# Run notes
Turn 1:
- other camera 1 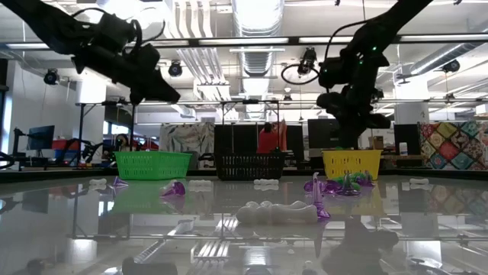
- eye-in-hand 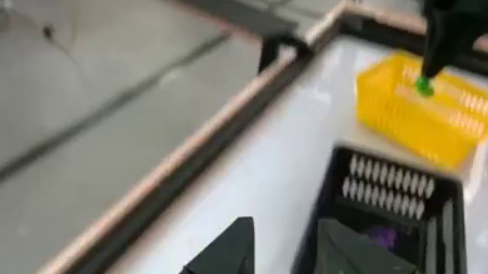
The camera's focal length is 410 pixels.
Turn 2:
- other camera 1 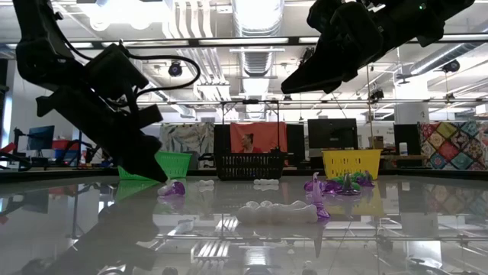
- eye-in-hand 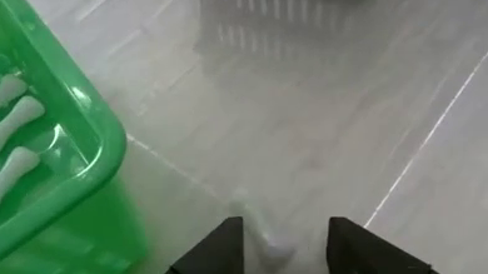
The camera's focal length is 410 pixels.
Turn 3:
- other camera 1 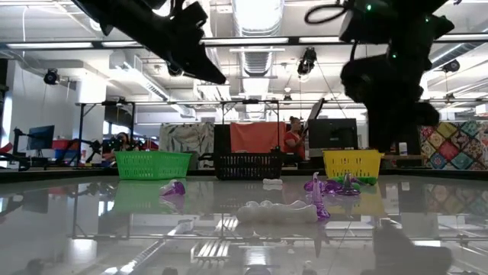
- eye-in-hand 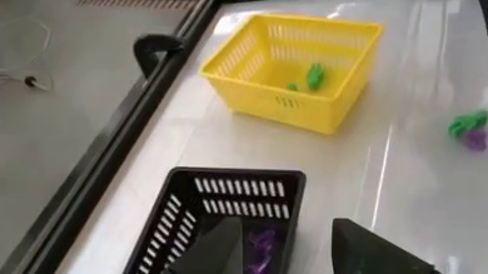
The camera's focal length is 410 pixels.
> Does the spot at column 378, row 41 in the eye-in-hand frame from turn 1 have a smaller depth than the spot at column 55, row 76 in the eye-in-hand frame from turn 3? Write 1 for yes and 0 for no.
1
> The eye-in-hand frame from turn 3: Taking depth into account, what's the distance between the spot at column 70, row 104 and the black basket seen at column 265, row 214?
214.7 cm
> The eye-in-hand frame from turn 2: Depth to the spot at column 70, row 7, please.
18.7 cm
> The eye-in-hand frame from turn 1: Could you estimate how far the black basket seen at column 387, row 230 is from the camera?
35.1 cm
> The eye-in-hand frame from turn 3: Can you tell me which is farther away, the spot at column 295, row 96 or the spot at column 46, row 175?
the spot at column 46, row 175
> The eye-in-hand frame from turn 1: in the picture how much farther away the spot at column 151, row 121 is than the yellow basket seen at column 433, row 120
145.8 cm
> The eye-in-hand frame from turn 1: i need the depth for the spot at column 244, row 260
7.8 cm
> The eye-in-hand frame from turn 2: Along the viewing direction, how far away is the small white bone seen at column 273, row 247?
11.0 cm
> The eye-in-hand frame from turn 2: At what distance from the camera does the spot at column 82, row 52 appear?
16.8 cm
